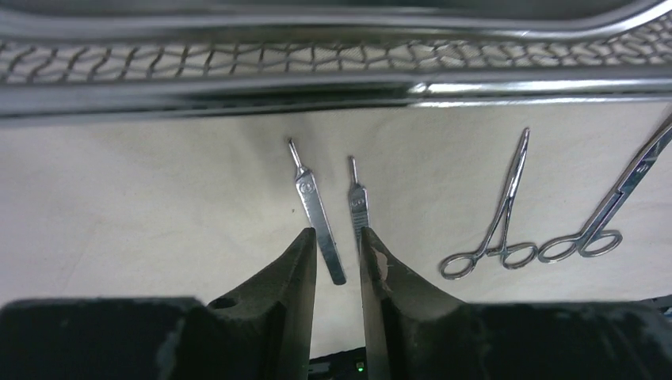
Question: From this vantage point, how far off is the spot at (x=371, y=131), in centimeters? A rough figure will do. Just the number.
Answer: 14

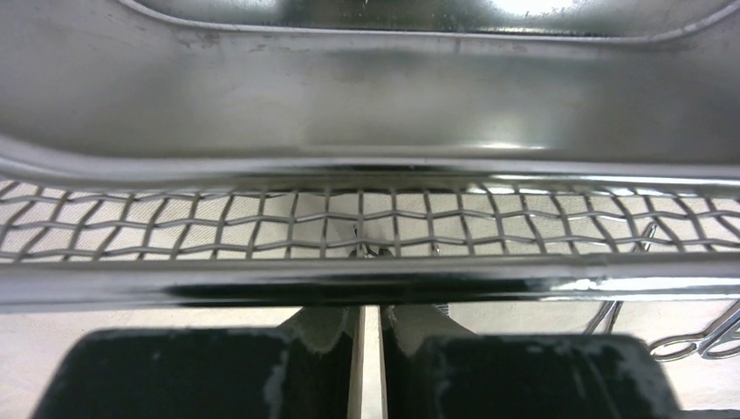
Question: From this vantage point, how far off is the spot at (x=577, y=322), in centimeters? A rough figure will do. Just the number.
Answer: 19

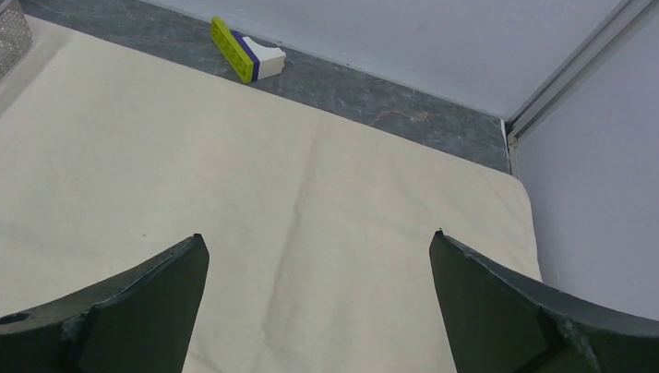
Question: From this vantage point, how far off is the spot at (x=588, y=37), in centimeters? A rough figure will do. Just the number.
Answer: 53

